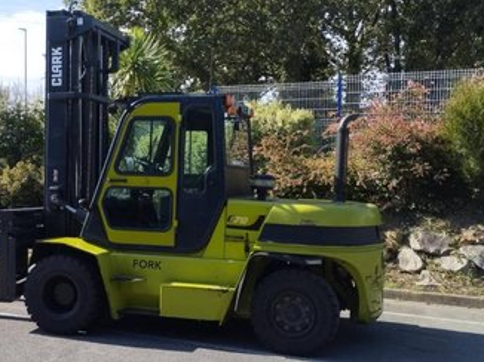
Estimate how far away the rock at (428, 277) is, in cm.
1065.6
